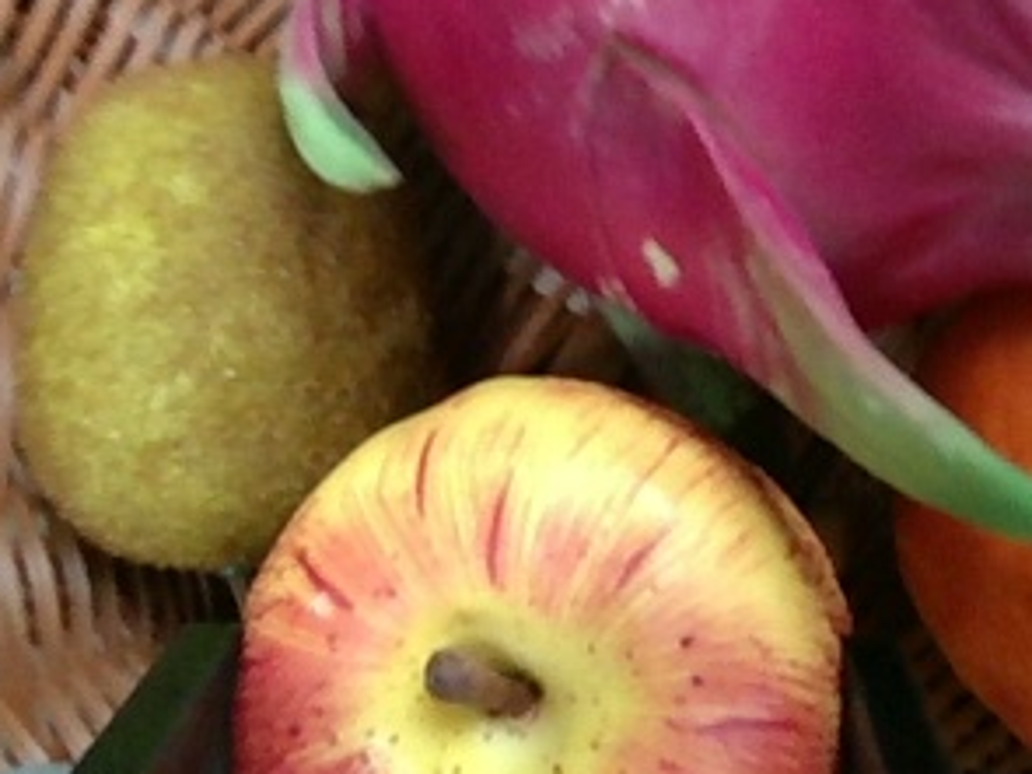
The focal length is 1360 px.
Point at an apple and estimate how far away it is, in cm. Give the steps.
Pixel: (540, 688)
Endpoints: (240, 698), (837, 737)
Apparent size = √((837 - 240)² + (737 - 698)²) = 598 px
Real size ≈ 6.2 cm
Depth = focal length · real size / apparent size = 1360 · 6.2 / 598 = 14.1 cm
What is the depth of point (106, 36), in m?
0.196
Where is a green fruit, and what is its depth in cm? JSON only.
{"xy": [222, 316], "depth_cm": 16.1}
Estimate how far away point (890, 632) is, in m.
0.207
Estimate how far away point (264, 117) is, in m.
0.171
